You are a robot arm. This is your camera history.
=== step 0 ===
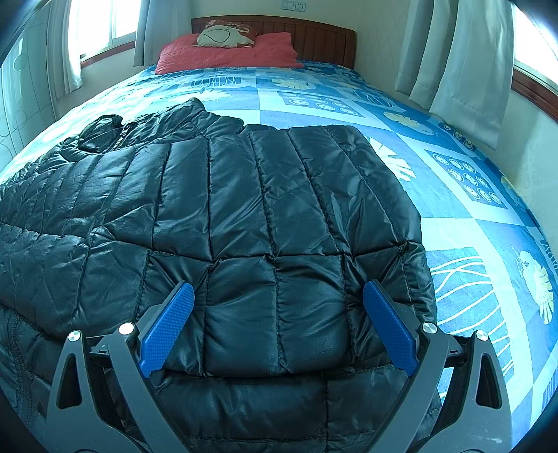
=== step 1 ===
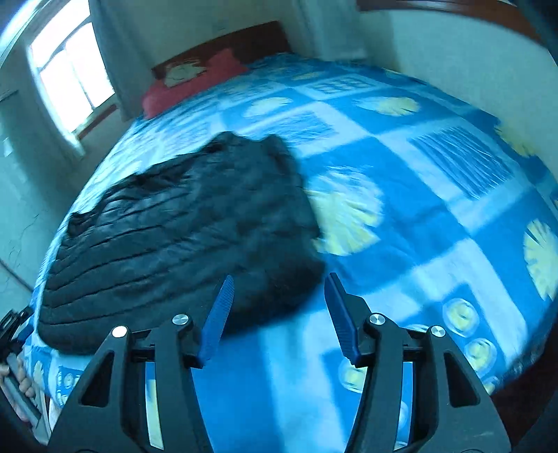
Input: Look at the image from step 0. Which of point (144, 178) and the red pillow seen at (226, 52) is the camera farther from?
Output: The red pillow seen at (226, 52) is the farther one.
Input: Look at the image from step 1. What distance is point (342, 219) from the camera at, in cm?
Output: The camera is 22.4cm from point (342, 219).
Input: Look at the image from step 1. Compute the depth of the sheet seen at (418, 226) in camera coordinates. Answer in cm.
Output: Roughly 18.8cm.
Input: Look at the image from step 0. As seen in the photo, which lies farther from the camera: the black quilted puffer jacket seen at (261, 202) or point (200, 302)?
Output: The black quilted puffer jacket seen at (261, 202) lies farther out.
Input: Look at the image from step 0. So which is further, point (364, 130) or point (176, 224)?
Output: Point (364, 130), I'd say.
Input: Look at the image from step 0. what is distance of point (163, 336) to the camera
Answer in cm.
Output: About 6.8cm from the camera.
